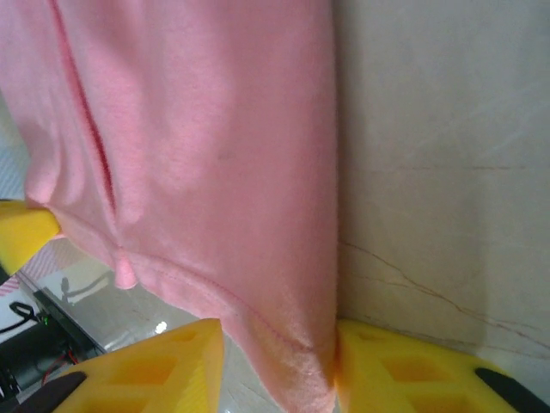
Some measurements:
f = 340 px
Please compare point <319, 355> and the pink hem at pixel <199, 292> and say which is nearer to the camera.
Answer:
Point <319, 355>.
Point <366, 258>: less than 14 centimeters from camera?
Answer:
Yep.
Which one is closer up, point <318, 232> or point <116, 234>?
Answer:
Point <318, 232>.
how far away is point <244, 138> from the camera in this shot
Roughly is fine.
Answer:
8 centimeters.
